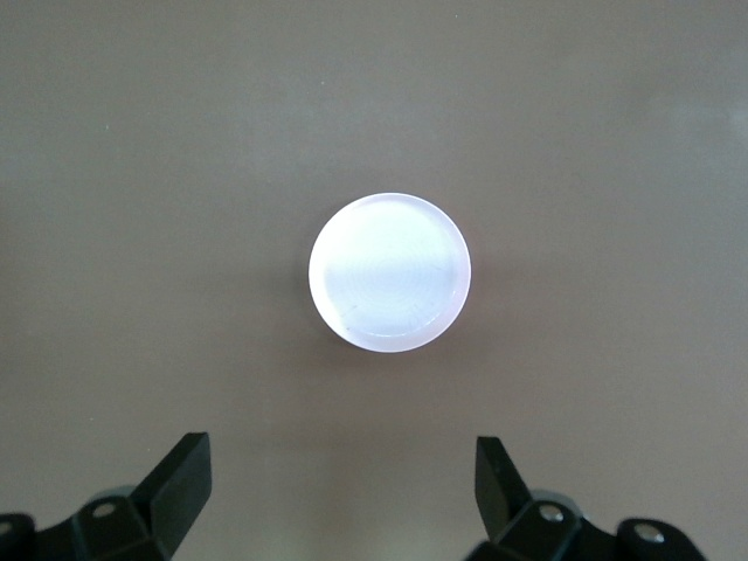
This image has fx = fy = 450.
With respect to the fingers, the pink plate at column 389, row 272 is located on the right.
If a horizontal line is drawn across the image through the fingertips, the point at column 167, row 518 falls below it.
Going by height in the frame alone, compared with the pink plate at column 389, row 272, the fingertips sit lower.
